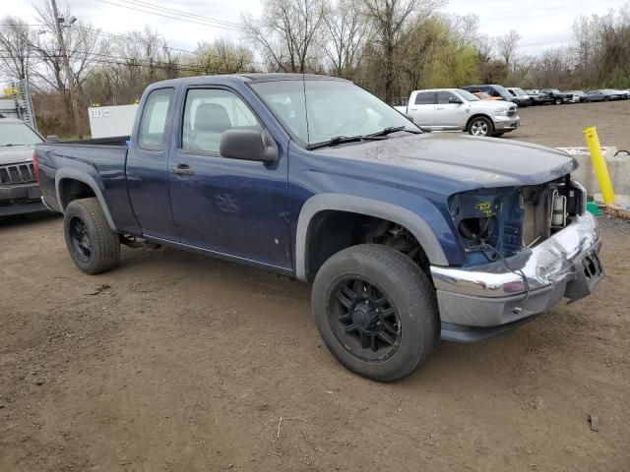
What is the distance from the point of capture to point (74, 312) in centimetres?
448

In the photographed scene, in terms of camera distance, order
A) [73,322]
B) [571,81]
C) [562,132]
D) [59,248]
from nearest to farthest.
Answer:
[73,322] → [59,248] → [562,132] → [571,81]

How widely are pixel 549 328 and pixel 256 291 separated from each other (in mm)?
2428

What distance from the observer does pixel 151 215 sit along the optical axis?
4480 millimetres

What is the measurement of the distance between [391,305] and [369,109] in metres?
1.88

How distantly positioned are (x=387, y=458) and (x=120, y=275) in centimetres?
376

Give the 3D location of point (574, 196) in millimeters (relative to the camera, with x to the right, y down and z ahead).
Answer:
(1745, -268, 3512)

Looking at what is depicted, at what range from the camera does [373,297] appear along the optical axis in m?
3.11

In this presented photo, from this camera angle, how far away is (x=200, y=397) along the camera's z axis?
122 inches

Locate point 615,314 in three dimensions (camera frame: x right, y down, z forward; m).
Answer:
(2.25, 0.59, 3.91)

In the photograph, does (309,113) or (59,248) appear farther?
(59,248)

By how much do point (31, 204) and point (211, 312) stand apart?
5190 millimetres

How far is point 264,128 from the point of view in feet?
11.7

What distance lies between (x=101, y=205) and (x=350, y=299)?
9.59ft

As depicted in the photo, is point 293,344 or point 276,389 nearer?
point 276,389

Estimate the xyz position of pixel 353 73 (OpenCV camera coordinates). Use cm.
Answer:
(300, -1258, 4031)

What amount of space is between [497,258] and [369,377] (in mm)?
1037

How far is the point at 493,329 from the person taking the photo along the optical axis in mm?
2818

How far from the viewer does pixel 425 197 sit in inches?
109

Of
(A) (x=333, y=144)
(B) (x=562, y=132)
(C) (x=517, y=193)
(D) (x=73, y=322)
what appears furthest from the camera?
(B) (x=562, y=132)

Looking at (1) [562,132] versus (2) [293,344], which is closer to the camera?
(2) [293,344]

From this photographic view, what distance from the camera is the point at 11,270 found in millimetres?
5801

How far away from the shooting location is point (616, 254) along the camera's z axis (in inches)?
204
